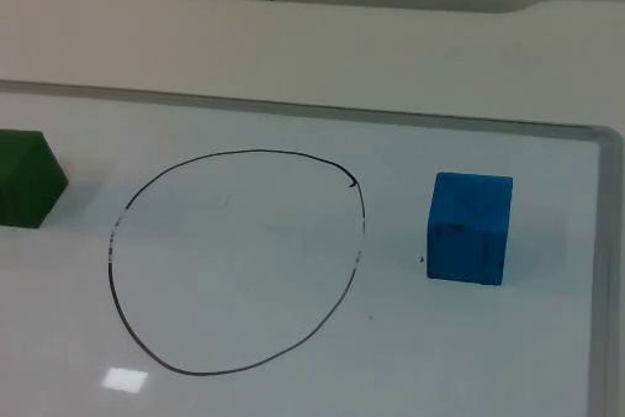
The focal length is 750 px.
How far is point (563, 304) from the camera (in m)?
0.47
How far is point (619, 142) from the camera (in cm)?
56.2
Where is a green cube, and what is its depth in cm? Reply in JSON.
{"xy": [24, 180], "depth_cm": 52.1}
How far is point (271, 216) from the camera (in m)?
0.53
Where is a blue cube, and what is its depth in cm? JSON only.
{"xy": [469, 228], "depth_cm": 44.1}
